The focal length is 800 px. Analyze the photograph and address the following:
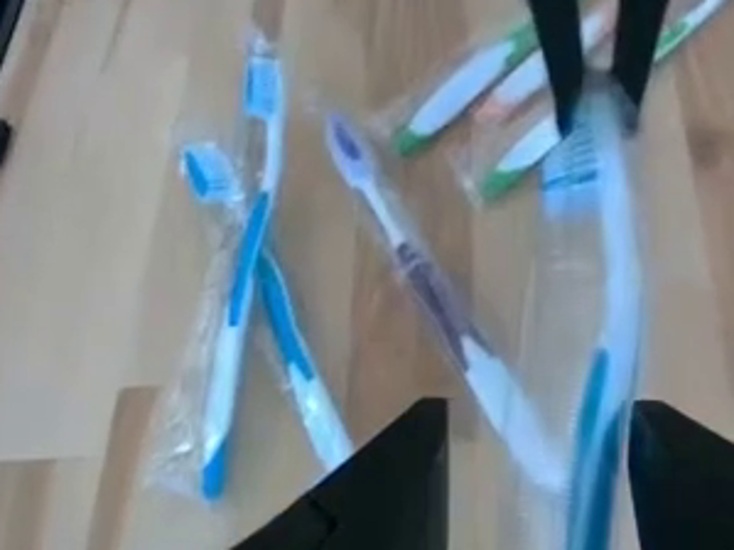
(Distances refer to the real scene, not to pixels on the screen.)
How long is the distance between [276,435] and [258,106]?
0.14 metres

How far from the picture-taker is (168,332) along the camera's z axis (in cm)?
31.9

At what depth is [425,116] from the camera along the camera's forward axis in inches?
13.28

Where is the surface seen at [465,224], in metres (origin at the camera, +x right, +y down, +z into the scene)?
(0.039, -0.020, 0.313)

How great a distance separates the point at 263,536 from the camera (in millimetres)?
69

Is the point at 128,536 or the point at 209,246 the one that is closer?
the point at 128,536

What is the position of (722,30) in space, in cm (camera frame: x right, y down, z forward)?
(15.5, -10.7, 33.4)

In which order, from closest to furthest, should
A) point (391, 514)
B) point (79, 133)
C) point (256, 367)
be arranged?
point (391, 514) < point (256, 367) < point (79, 133)

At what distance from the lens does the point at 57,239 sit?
35.5 cm

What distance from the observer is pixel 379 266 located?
31.3cm

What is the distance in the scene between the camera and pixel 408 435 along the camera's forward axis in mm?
91

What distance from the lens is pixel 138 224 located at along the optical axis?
35.0 centimetres

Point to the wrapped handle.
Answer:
(592, 428)

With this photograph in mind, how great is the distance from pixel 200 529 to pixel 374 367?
80 millimetres

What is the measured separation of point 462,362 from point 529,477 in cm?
4.6

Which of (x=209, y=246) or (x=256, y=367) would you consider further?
(x=209, y=246)

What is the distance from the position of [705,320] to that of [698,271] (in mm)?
20

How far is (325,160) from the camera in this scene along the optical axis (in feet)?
1.13
